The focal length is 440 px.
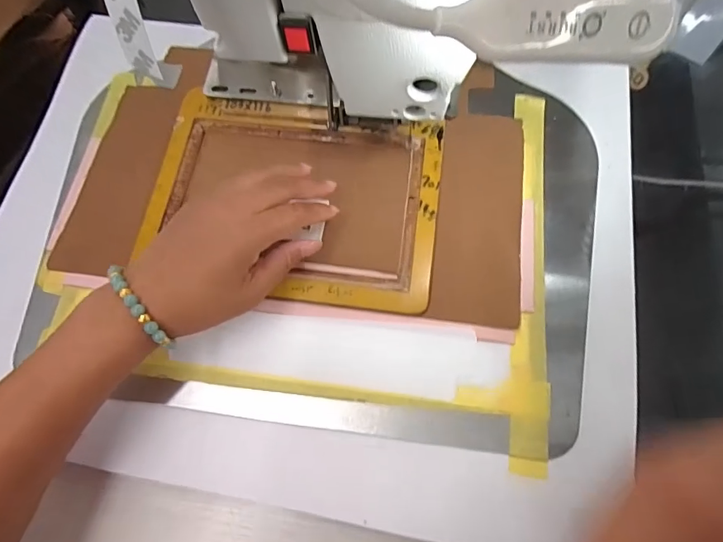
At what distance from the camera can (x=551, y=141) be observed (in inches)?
14.47

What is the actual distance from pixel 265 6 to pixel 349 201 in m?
0.161

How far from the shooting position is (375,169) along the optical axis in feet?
1.202

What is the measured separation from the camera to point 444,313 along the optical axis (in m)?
0.321

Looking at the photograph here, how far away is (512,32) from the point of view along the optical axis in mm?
180

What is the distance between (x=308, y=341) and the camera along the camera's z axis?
1.041 ft

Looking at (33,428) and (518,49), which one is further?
(33,428)

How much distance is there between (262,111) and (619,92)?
1.000 feet

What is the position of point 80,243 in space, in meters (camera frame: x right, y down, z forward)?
(-0.220, -0.021, 0.347)

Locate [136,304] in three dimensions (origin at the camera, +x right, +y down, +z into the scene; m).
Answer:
(-0.131, 0.020, 0.259)

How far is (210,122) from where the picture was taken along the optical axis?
385 millimetres

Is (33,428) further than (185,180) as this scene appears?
No

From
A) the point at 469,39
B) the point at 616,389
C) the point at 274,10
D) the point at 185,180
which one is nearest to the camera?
the point at 469,39

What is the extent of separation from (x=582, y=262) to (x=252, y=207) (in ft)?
0.793

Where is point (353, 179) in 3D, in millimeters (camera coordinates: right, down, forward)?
(-6, -75, 363)

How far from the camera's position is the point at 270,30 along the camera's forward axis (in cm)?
23.4

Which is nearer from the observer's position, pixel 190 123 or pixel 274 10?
pixel 274 10

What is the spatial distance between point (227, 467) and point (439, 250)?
8.45 inches

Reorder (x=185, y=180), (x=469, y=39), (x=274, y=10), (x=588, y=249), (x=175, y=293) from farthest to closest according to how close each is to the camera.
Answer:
(x=185, y=180) > (x=588, y=249) > (x=175, y=293) > (x=274, y=10) > (x=469, y=39)

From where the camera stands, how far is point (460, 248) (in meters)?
0.339

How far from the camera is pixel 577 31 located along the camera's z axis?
0.183 metres

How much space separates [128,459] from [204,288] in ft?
0.432
